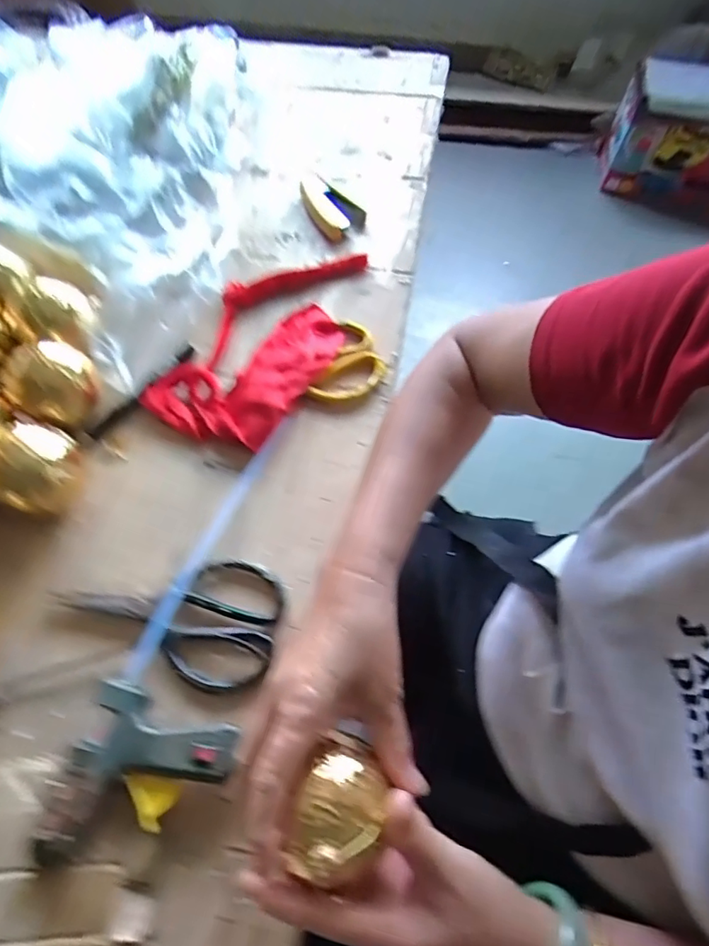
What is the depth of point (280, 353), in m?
0.544
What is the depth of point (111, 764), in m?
0.352
